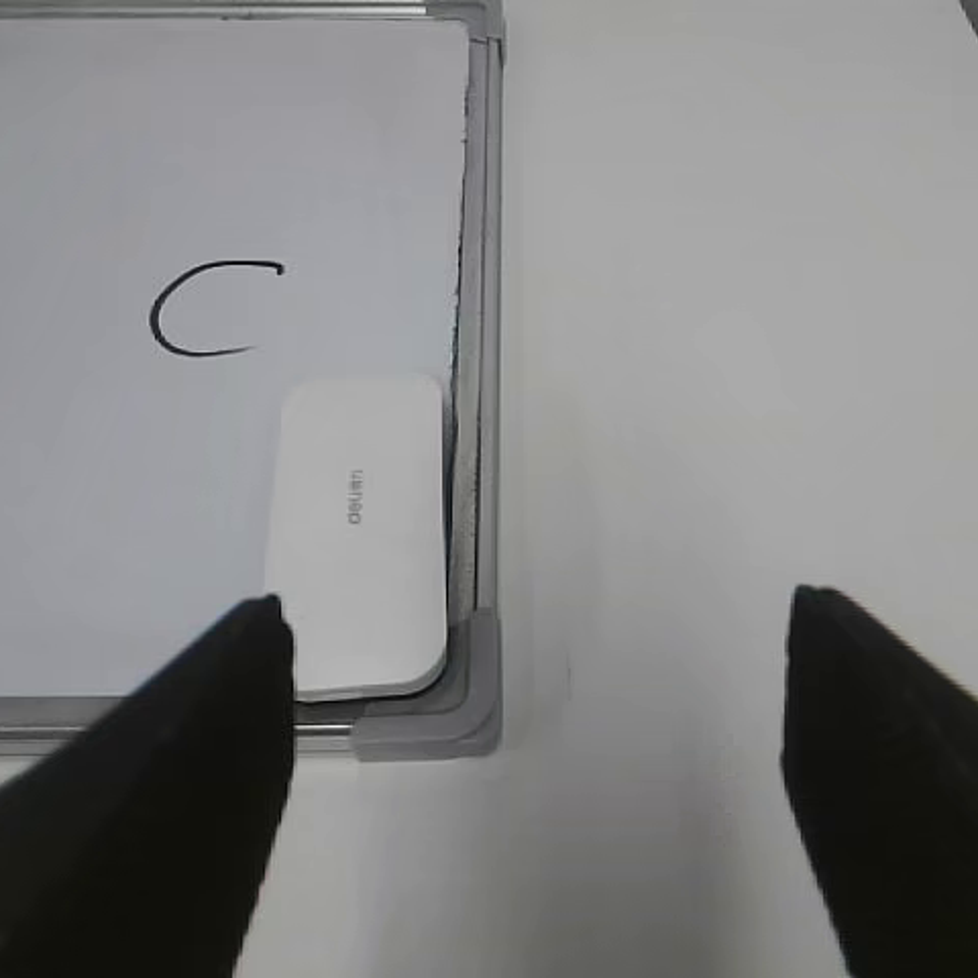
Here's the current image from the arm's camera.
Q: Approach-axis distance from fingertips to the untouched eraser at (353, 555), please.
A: around 204 mm
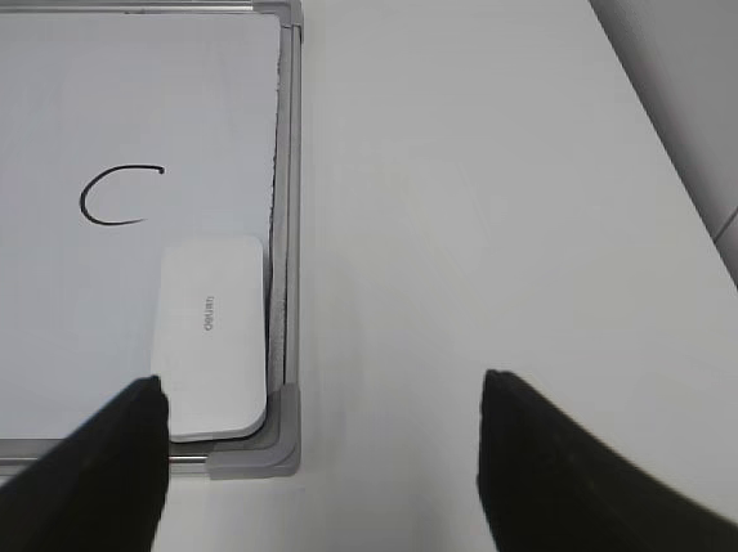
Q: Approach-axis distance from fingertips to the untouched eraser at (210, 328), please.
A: around 220 mm
